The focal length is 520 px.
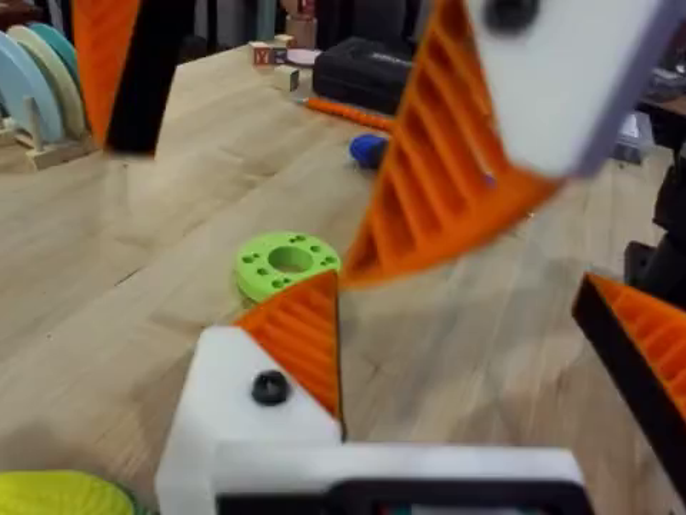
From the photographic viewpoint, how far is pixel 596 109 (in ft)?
0.273

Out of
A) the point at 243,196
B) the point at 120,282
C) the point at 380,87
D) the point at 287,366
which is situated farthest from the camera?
the point at 380,87

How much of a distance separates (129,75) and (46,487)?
0.203 metres

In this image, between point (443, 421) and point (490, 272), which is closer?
point (443, 421)

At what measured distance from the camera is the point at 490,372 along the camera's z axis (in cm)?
39.0

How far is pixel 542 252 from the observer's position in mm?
539

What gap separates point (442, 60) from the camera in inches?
4.23

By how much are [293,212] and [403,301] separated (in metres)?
0.159

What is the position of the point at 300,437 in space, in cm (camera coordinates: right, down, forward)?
(-1.0, 4.1, 11.9)

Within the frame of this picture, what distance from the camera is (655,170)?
76.9 centimetres

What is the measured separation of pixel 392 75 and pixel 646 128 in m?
0.467

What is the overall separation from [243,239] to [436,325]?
19.2 centimetres

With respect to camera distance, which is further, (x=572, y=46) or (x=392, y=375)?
(x=392, y=375)

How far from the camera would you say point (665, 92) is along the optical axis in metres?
1.324

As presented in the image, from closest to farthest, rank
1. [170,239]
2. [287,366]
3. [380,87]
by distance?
[287,366]
[170,239]
[380,87]

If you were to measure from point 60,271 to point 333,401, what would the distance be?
355 millimetres

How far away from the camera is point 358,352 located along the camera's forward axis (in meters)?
0.386

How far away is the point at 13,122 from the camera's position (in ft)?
1.850

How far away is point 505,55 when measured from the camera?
90mm

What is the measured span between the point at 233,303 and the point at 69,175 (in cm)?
25.8

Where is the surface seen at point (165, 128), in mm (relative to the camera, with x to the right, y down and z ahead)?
(-222, -161, 650)

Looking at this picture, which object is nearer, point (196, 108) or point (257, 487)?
point (257, 487)

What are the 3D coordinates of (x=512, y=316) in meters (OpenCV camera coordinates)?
(0.145, 0.051, 0.447)
